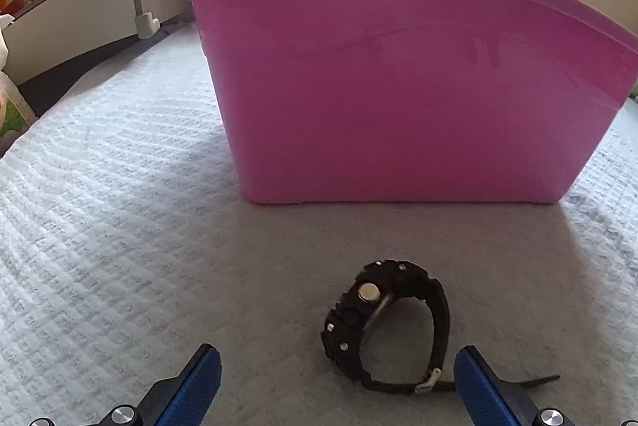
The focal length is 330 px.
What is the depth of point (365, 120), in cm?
18.5
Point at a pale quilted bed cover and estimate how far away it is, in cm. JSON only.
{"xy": [119, 250], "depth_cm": 21.2}
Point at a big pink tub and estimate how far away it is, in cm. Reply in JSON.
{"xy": [372, 68], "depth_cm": 15.4}
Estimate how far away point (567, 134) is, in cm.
19.3
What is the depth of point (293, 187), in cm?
23.1
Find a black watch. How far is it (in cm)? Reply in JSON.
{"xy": [384, 281], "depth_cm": 16.1}
